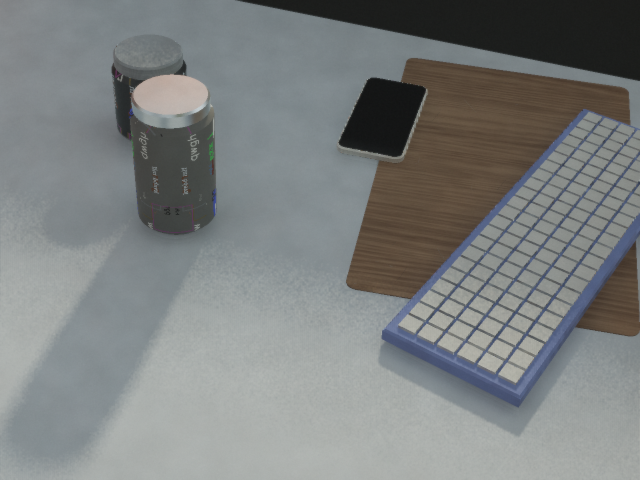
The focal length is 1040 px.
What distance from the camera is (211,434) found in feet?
2.65

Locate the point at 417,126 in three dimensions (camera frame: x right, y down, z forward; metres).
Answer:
(0.108, -0.125, 1.147)

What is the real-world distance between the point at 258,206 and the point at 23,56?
39.5 centimetres

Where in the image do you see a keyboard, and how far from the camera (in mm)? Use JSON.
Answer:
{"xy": [530, 263], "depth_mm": 953}

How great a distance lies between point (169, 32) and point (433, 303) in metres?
0.57

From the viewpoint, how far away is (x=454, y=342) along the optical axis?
0.87 metres

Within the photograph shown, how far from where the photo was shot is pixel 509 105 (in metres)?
1.19

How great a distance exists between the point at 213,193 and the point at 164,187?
0.06 meters

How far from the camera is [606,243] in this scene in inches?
38.58

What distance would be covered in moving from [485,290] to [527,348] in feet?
0.24

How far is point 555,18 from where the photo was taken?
155.5 cm

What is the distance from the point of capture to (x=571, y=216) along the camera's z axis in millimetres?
1009

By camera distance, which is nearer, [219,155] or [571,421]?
[571,421]

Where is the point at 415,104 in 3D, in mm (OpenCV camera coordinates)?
(107, -152, 1166)

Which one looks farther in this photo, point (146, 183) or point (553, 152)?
point (553, 152)

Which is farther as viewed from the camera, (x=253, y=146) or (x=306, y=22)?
(x=306, y=22)

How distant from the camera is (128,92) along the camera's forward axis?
3.460 feet

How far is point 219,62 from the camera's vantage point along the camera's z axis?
1235mm
